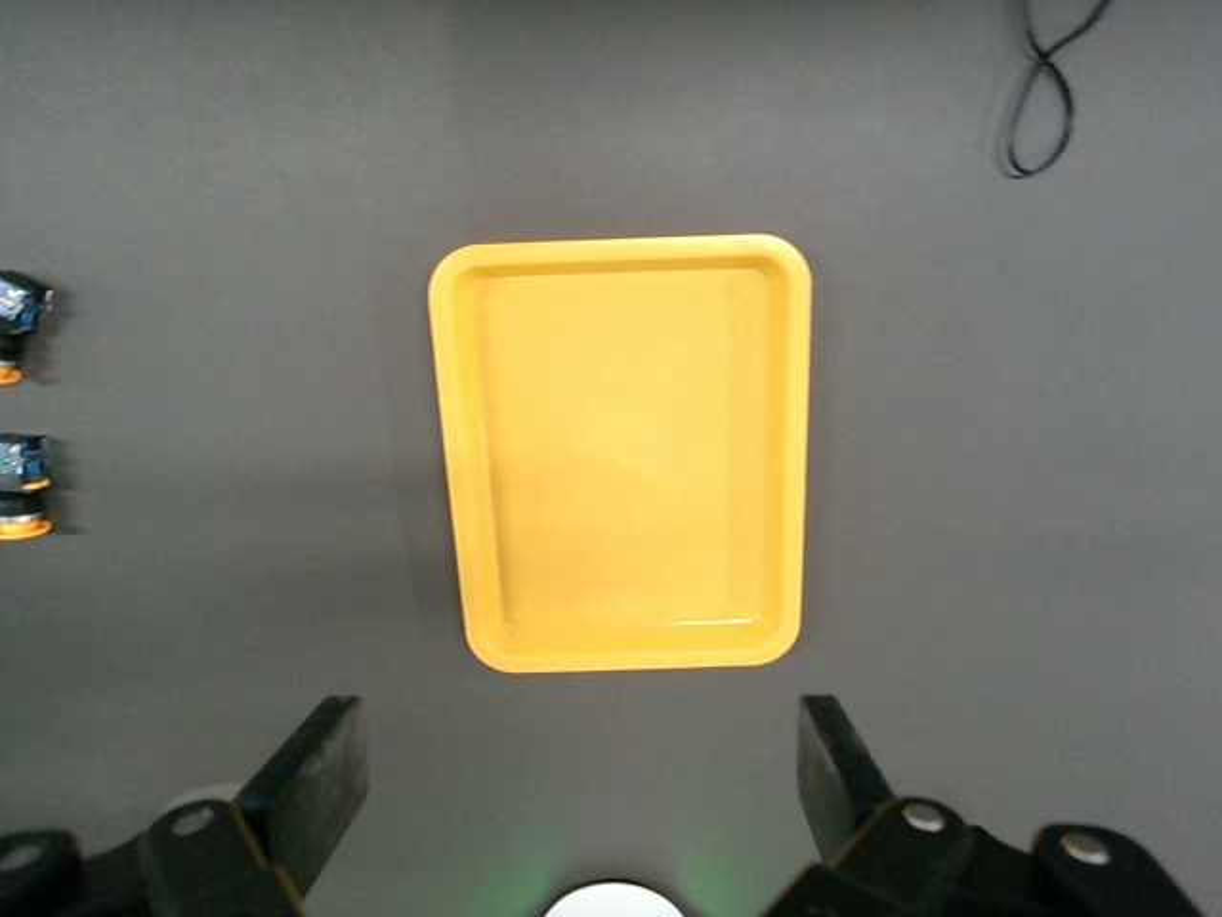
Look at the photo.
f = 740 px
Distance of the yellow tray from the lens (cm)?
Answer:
approximately 55.7 centimetres
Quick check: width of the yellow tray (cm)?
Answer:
approximately 26.5 centimetres
